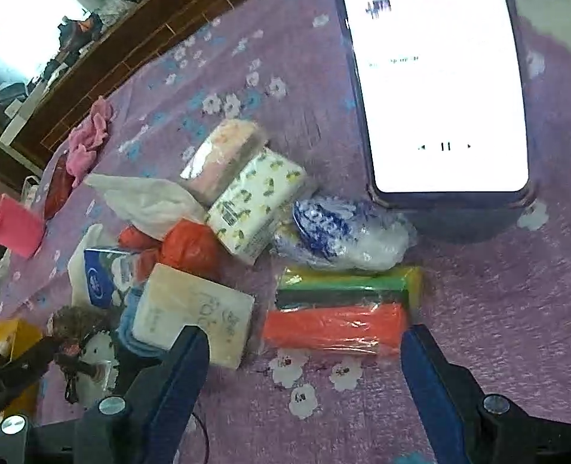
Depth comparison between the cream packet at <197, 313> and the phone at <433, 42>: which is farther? The cream packet sits farther back.
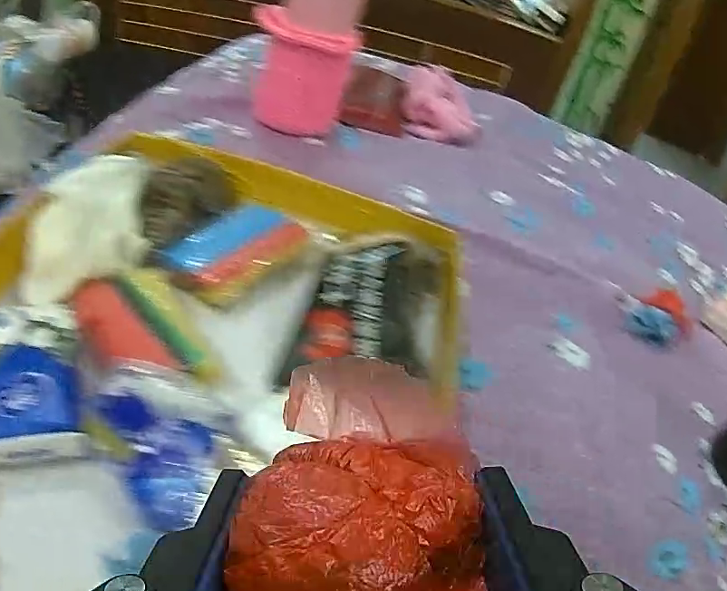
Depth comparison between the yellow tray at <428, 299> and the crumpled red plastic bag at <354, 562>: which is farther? The yellow tray sits farther back.
